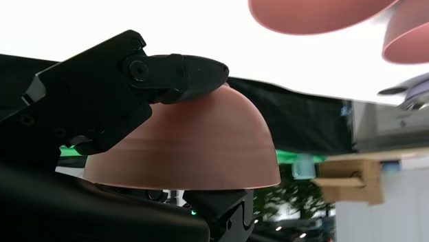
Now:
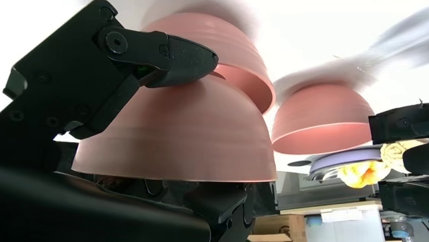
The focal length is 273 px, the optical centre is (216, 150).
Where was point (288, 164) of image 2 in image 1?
[378, 92]
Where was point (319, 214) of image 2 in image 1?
[397, 161]
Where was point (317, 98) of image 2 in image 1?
out of view
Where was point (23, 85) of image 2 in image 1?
on the gripper
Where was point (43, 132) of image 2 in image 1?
on the gripper
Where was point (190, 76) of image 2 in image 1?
on the gripper
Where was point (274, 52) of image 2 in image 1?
out of view
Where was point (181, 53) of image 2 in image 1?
on the gripper
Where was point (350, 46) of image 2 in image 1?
out of view
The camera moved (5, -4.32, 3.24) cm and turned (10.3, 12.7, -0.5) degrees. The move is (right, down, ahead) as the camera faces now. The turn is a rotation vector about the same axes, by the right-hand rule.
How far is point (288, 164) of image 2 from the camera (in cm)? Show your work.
Match in image 1: (378, 92)
Lens distortion: small
Corrected for the turn = (378, 92) rotated by (-10.3, -12.7, 0.5) degrees = (303, 146)
Disparity in y = 146 - 164 = -18 px
Pixels from centre = 146 - 150 = -4 px
Depth = (focal length * move down - pixels from centre * move ahead) / disparity = (273 * (-4.32) - (-4) * 3.24) / (-18) = (-1179.36 - (-12.96)) / (-18) = -1166.4 / (-18) = 64.8 cm
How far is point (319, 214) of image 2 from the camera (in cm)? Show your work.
Match in image 1: (397, 161)
Lens distortion: small
Corrected for the turn = (397, 161) rotated by (-10.3, -12.7, 0.5) degrees = (322, 208)
Disparity in y = 208 - 214 = -6 px, too small to triangulate
Depth ≈ 194.0 cm
